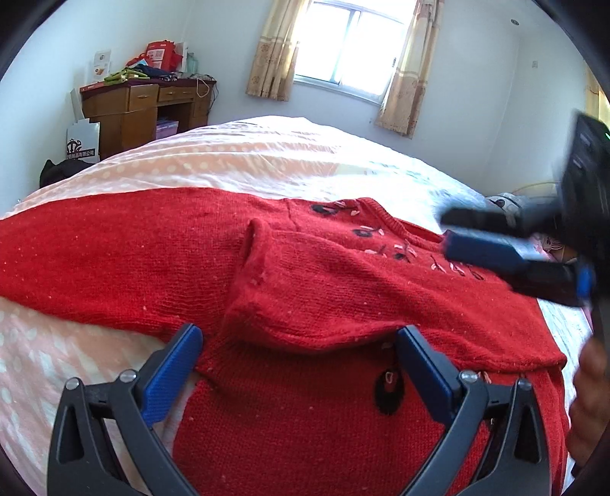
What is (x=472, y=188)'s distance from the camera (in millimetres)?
1672

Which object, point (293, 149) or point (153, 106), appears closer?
point (293, 149)

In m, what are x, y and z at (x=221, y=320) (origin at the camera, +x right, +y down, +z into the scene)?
(-0.038, 0.031, 0.110)

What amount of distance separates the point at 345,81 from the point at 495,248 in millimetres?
2107

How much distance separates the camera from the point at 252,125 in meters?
0.602

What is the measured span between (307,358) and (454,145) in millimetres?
2222

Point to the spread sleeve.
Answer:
(95, 259)

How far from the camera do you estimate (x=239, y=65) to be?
4.786ft

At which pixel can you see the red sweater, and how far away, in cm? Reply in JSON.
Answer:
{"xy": [305, 400], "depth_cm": 8.9}

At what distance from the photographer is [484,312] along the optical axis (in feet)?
0.540

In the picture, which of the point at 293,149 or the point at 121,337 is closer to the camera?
the point at 121,337

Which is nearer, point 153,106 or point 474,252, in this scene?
point 474,252

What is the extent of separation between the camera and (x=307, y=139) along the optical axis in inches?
23.48

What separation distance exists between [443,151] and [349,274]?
2.111m

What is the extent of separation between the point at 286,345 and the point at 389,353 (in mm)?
58

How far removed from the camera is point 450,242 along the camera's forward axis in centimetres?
10.3

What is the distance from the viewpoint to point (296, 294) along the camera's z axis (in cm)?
13.2

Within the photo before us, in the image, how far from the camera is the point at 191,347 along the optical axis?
3.53 inches

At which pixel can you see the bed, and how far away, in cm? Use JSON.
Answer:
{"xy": [248, 160], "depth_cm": 25.5}

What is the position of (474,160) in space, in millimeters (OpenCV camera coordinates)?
(1600, -896, 1533)
